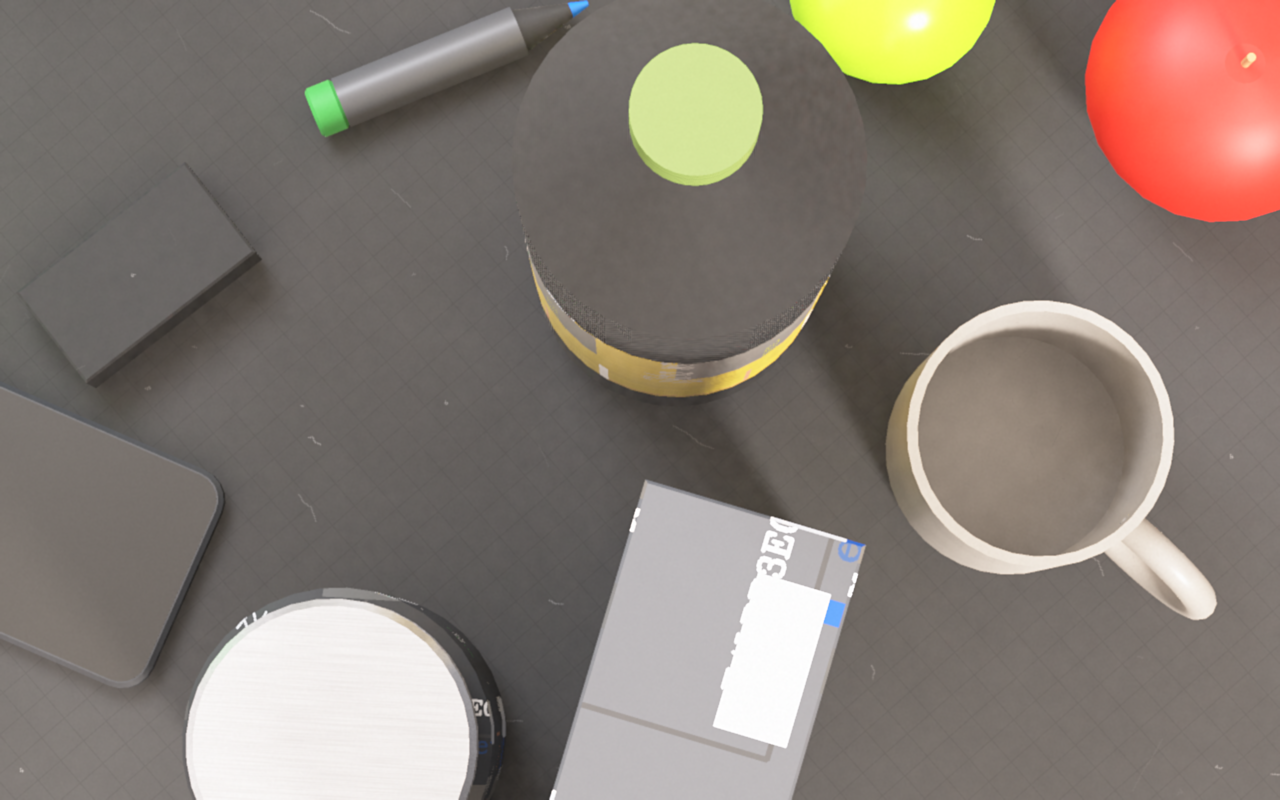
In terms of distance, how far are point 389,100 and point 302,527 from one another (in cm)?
13.6

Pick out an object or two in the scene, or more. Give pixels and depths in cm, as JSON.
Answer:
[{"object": "marker", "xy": [434, 65], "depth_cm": 107.3}]

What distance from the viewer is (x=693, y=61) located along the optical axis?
0.776m

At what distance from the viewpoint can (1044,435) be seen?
3.536 feet

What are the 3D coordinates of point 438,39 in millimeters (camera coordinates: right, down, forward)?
(-63, -112, 1077)

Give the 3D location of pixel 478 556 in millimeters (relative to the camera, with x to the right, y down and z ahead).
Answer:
(-50, 49, 1078)

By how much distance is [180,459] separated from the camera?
3.522ft

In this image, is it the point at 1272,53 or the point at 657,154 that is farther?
the point at 1272,53

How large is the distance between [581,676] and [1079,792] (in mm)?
159

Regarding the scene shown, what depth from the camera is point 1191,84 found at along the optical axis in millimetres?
1015

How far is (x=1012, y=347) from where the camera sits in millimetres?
1080

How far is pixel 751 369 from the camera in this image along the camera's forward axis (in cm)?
100.8

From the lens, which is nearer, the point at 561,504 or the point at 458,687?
the point at 458,687

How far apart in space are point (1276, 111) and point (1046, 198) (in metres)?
0.096

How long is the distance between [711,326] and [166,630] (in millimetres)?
290

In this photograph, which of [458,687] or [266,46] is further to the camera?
[266,46]

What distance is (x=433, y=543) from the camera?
1078 millimetres

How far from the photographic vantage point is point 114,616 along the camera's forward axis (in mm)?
1068
